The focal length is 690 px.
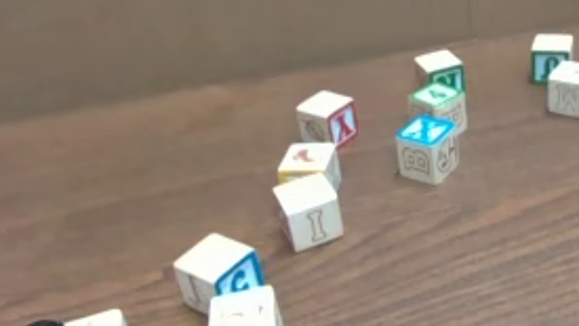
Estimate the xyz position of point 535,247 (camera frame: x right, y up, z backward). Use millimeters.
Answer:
(135, -47, -361)

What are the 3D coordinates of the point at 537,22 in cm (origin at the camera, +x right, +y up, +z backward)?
(23.6, 13.4, -61.8)

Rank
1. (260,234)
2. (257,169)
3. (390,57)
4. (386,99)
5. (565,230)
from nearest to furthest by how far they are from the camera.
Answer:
(565,230), (260,234), (257,169), (386,99), (390,57)

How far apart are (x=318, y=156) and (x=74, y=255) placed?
6.26 inches

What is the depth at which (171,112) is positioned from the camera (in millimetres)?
600

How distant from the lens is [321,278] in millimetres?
379

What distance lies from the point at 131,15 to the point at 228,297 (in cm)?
36.2

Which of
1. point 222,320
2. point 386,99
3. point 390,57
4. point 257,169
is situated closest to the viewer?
point 222,320

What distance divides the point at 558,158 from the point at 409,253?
12.9 cm

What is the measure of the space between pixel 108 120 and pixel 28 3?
0.12 meters

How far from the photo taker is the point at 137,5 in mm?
618

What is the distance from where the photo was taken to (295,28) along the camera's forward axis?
0.62 metres

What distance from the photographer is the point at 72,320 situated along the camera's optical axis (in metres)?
0.39

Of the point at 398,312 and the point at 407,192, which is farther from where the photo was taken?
the point at 407,192

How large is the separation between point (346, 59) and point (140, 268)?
0.30 meters

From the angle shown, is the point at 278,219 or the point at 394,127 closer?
the point at 278,219

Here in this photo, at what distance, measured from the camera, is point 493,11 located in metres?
0.61

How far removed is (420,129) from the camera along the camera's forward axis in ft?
1.42

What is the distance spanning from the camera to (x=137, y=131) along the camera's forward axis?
1.901 ft

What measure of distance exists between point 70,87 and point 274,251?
13.13 inches

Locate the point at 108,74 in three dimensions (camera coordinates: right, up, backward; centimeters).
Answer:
(-15.9, 8.1, -65.1)

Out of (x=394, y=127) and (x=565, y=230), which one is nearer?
(x=565, y=230)

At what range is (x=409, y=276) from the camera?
36.5 cm
